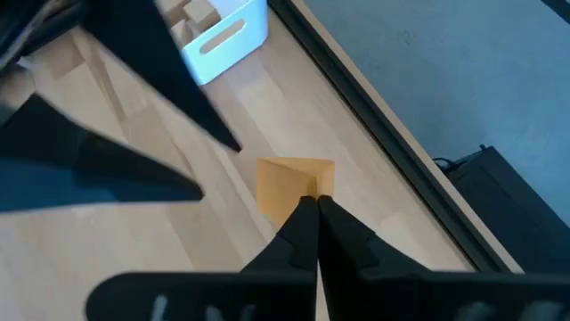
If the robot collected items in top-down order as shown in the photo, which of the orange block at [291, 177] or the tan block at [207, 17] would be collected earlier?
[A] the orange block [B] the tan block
B
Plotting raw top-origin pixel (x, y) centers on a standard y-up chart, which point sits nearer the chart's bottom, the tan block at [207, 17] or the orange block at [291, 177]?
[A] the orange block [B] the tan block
B
